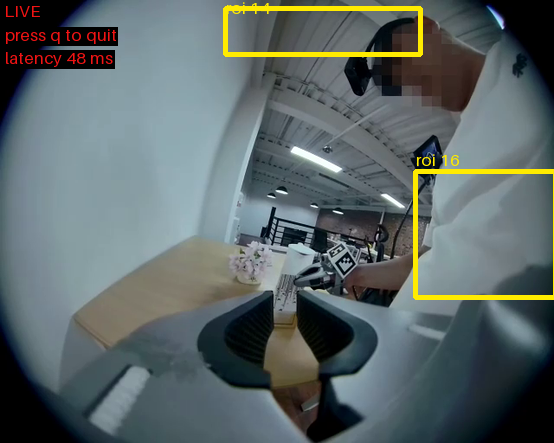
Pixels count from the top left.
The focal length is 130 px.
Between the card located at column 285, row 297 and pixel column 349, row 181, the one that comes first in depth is the card located at column 285, row 297.
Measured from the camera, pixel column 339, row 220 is 4.35 m away.
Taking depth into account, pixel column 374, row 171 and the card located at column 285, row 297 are 3.92 m apart.
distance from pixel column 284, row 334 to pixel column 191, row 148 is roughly 1.03 m
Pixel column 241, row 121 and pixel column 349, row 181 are 3.53 m apart.
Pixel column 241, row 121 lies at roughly 1.23 m from the camera.
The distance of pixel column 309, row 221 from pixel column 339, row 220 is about 1.07 m.
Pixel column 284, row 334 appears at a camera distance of 0.34 m.
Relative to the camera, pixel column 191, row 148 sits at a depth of 0.65 m.
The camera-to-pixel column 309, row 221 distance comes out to 4.62 m.
